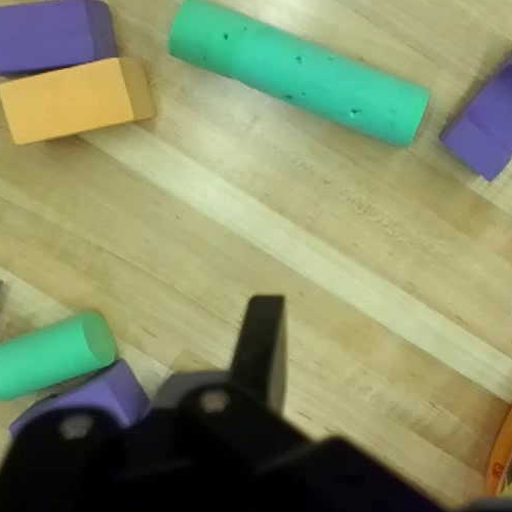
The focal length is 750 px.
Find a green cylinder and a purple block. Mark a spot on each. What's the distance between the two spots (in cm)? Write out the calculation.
Green cylinder: at (220, 41), depth ≈ 44.2 cm
Purple block: at (24, 38), depth ≈ 44.3 cm
Gap in the image plane ≈ 11.5 cm
Depth gap = 44.3 - 44.2 = 0.1 cm
Straight-line distance = sqrt(gap in the image plane^2 + depth gap^2) = sqrt(11.5^2 + 0.1^2) = 11.5 cm
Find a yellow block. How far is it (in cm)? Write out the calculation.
Position in the image: (83, 97)
Edge pixels: (5, 114), (148, 84)
Apparent size = sqrt((148 - 5)^2 + (114 - 84)^2) = 146 px
Actual size ≈ 8.6 cm
Depth = focal length * actual size / apparent size = 750 * 8.6 / 146 = 44.2 cm
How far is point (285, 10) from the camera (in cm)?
46.4
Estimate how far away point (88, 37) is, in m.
0.441
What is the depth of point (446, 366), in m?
0.497
